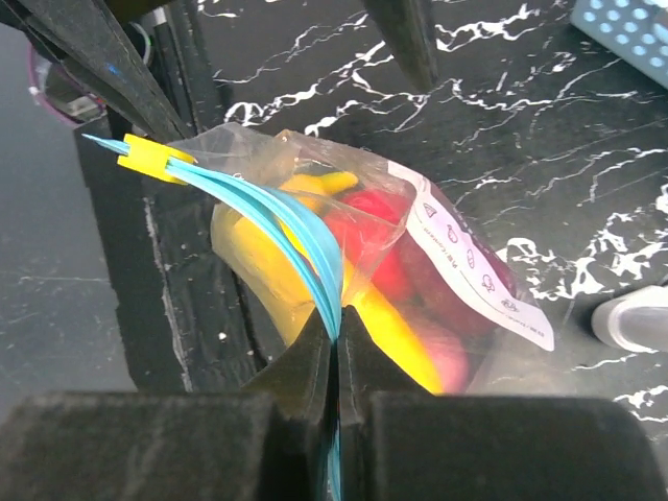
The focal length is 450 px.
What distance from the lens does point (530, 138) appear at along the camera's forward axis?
359mm

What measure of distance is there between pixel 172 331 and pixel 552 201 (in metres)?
0.337

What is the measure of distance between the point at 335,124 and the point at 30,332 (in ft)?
1.159

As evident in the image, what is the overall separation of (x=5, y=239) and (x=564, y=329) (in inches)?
20.69

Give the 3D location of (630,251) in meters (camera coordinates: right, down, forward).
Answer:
(0.222, 0.000, 0.332)

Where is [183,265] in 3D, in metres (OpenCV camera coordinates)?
(-0.137, 0.014, 0.412)

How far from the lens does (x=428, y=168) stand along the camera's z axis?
0.374m

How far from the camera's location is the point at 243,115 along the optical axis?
41.8cm

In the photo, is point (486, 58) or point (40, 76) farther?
point (40, 76)

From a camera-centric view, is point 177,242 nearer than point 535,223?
No

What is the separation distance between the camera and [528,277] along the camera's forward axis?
13.63 inches

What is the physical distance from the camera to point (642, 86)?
0.345 meters

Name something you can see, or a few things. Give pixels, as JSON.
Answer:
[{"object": "teal zipper", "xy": [284, 215]}, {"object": "yellow slider", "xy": [148, 157]}]

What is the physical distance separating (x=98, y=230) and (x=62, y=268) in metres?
0.053

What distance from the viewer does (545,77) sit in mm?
363

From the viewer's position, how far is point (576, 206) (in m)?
0.345

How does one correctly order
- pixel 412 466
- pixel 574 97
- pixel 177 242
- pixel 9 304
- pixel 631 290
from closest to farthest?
pixel 412 466, pixel 631 290, pixel 574 97, pixel 177 242, pixel 9 304

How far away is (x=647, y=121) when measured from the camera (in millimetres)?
341
